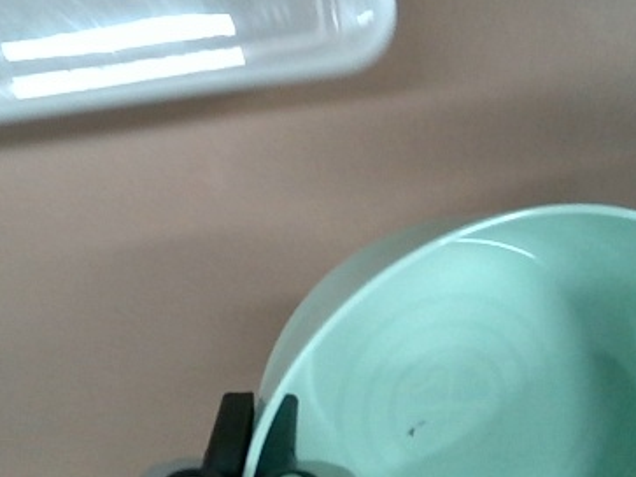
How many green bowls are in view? There is one green bowl.
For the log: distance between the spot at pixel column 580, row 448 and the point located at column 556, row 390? about 1.7 cm
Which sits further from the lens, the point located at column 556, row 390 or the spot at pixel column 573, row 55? the spot at pixel column 573, row 55
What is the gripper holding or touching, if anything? The rim of the green bowl
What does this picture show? A pale green bowl with black gripper fingers at its rim sits on a brownish surface, with part of a clear plastic container at the top left.
